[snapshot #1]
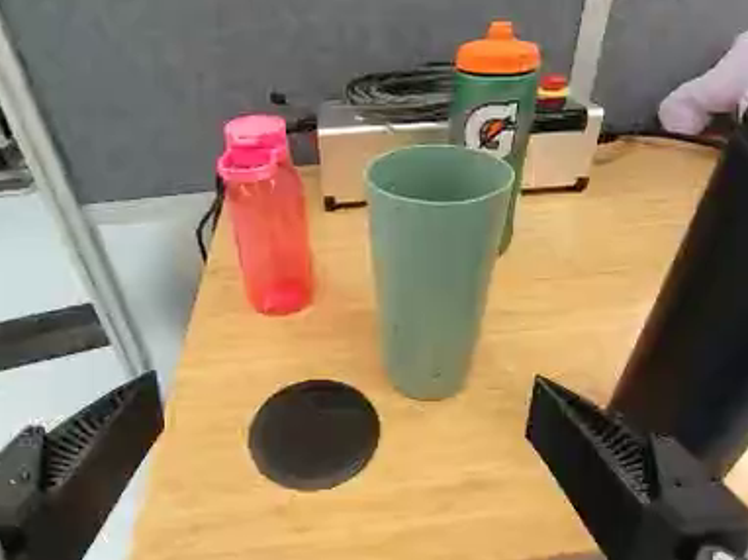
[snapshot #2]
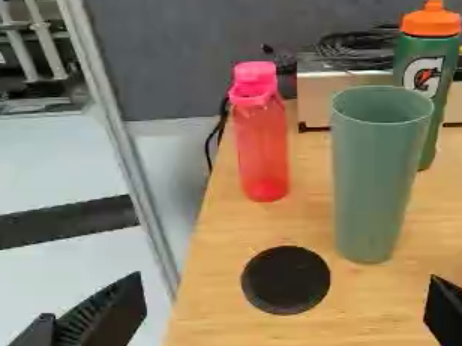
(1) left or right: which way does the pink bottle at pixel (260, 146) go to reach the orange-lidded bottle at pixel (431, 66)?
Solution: right
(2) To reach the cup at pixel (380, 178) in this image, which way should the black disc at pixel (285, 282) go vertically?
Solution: up
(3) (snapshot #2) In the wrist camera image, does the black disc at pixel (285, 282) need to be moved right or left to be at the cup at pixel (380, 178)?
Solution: right
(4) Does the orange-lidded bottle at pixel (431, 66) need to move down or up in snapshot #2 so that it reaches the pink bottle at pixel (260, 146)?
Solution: down
